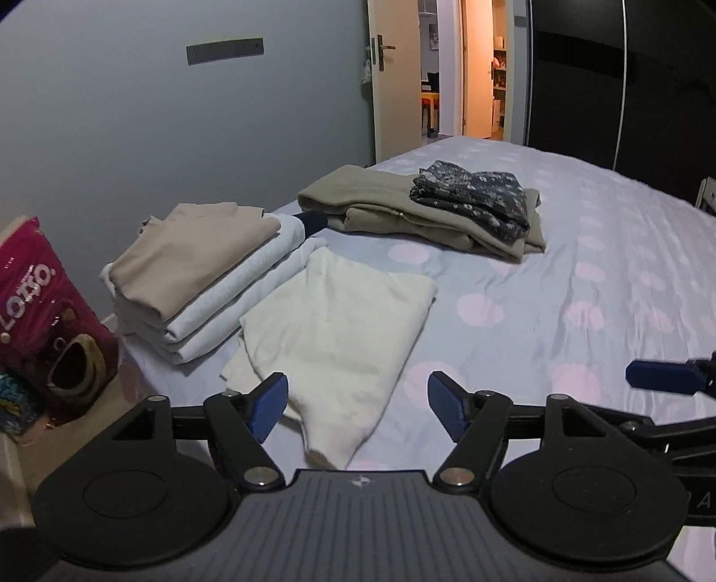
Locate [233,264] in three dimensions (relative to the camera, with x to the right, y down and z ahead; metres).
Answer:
(-0.185, -0.053, 0.461)

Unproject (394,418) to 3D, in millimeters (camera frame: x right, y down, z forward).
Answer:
(36, 126, 341)

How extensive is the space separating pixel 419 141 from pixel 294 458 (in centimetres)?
289.5

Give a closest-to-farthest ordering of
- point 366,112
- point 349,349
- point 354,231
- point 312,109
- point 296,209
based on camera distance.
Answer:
point 349,349
point 354,231
point 296,209
point 312,109
point 366,112

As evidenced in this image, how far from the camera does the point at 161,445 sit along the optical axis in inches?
2.54

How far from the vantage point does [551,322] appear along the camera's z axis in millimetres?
435

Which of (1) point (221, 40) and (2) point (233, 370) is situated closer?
(2) point (233, 370)

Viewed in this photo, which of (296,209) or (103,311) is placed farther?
(103,311)

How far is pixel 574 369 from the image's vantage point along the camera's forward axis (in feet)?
1.19

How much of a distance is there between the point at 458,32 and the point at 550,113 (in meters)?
1.65

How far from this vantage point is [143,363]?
17.16 inches

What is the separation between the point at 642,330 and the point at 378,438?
0.46 metres

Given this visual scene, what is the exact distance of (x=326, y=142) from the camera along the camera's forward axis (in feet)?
6.22

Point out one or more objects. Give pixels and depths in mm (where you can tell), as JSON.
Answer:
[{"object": "dotted bedsheet", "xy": [559, 290], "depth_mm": 488}, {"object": "folded cream garment", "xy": [336, 331], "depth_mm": 407}, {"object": "pink bag", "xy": [40, 304]}]

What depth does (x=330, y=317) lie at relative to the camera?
0.42 m

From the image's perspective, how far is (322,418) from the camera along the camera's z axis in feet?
1.01

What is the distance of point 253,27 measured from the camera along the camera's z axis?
45.91 inches

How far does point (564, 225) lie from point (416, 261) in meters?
0.43
